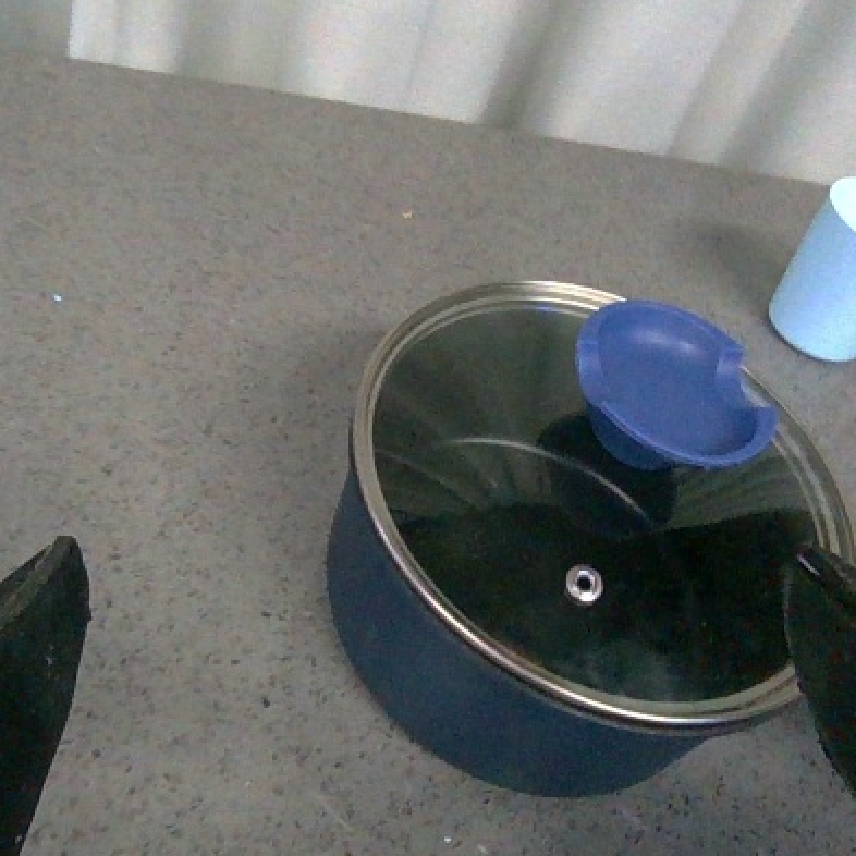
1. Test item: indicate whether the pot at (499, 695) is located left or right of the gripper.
right
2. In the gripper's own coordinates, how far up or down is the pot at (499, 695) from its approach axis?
down: 121mm
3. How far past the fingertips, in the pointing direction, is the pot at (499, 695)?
86mm
